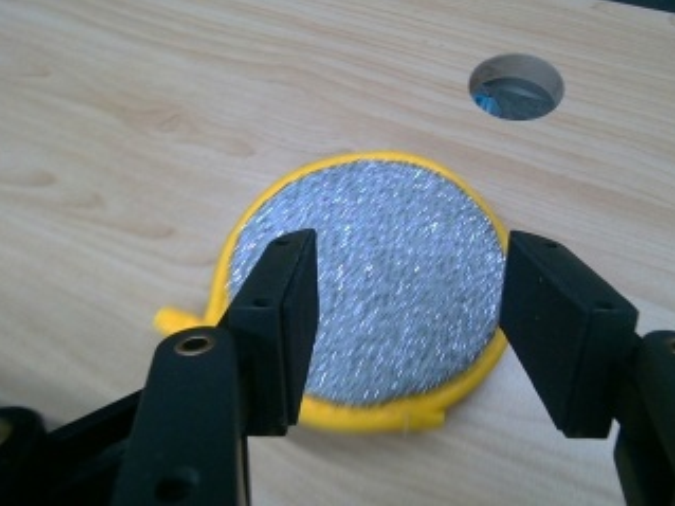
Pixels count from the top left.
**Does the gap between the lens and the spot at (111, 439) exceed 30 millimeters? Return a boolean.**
True

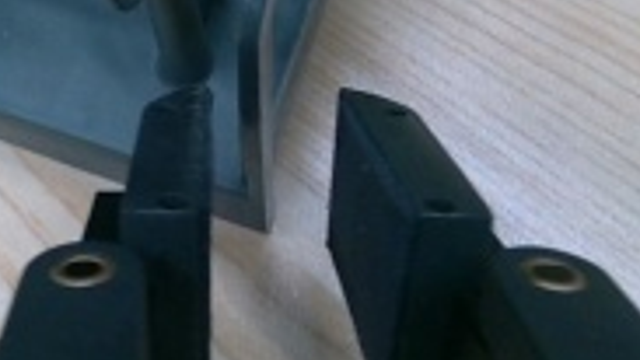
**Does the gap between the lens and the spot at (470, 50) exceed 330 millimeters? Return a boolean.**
False

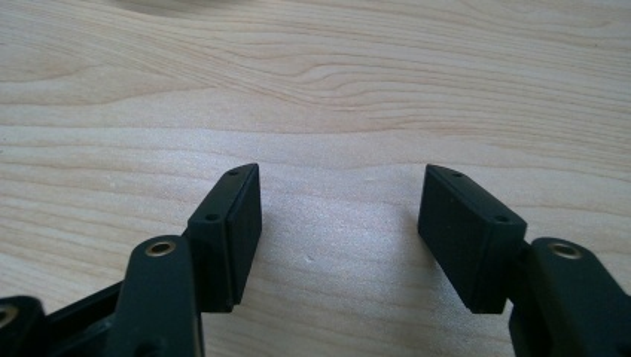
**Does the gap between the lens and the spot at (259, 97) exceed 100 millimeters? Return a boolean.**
True

